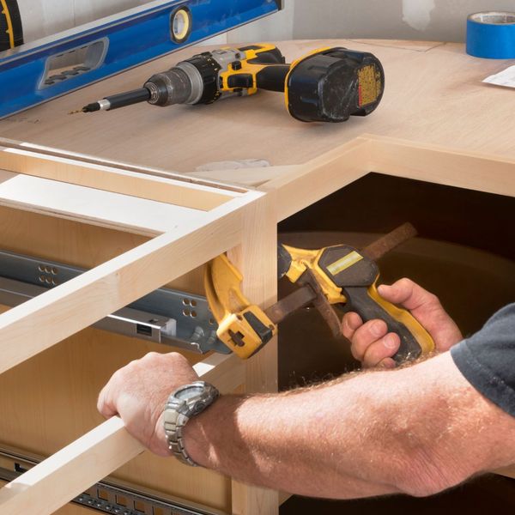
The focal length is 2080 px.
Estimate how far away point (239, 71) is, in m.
2.256
